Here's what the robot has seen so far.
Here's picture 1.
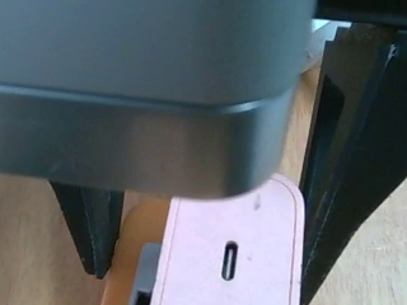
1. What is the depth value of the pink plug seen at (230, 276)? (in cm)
About 9.7 cm from the camera.
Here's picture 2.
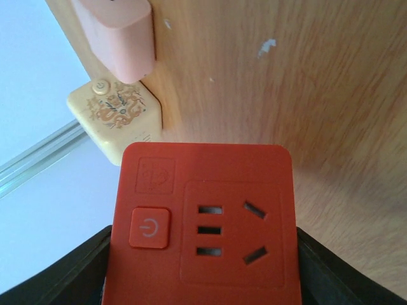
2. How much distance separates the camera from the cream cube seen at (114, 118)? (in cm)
18.7 cm, roughly.
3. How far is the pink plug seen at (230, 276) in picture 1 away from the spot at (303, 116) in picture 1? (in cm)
roughly 11.8 cm
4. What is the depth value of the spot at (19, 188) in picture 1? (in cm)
Approximately 18.1 cm.
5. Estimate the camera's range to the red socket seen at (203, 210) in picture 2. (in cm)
Roughly 8.0 cm from the viewpoint.
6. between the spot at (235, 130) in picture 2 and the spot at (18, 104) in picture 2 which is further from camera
The more distant is the spot at (18, 104) in picture 2.
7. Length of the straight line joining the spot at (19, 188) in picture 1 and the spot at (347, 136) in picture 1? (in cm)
12.8 cm or so.
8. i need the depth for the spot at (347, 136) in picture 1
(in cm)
It's 9.8 cm away.
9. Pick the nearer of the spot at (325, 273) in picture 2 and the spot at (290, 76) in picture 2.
The spot at (325, 273) in picture 2 is the nearer one.
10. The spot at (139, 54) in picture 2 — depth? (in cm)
13.5 cm.
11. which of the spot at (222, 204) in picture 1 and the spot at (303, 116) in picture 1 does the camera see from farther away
The spot at (303, 116) in picture 1, by depth.
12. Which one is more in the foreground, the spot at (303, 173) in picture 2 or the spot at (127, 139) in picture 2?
The spot at (303, 173) in picture 2.
